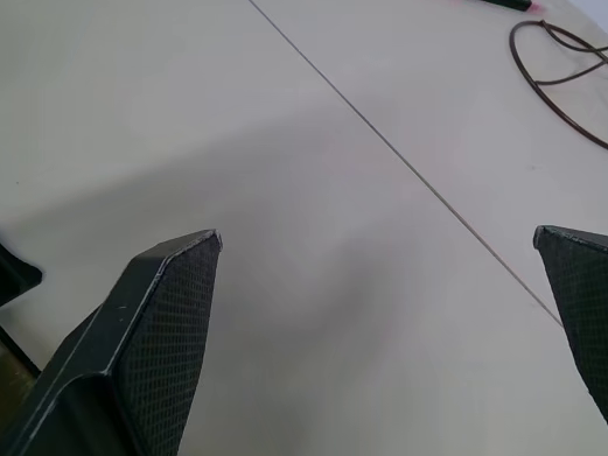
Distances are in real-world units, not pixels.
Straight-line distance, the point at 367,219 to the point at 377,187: 2.4 centimeters.
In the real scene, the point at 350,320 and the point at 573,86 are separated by 33.4 centimeters, point to point.
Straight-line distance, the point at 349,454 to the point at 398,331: 5.2 centimeters.
